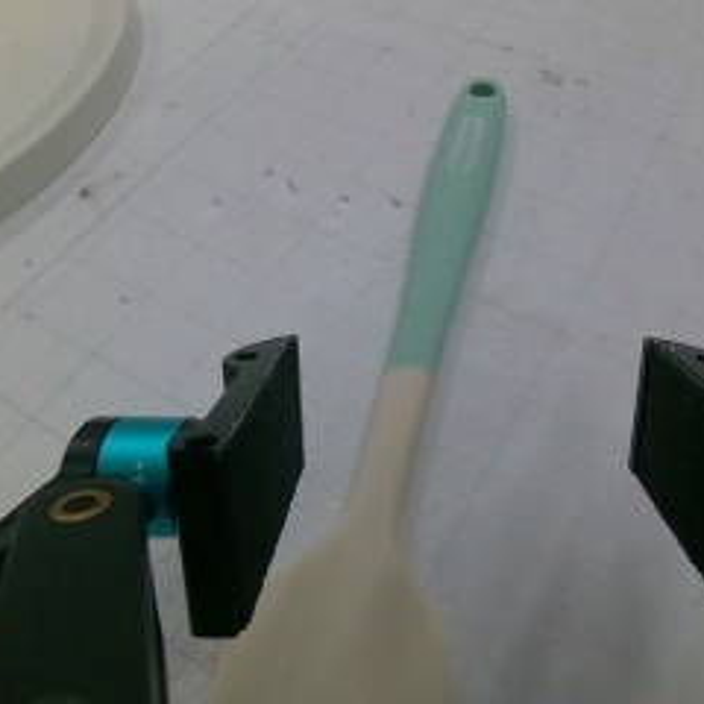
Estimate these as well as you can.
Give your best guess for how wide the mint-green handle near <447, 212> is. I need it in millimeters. 17 millimeters
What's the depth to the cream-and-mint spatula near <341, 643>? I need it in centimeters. 11.4 centimeters
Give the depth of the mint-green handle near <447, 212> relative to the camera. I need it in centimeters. 17.1 centimeters
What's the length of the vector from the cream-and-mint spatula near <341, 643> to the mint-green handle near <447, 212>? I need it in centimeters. 10.9 centimeters
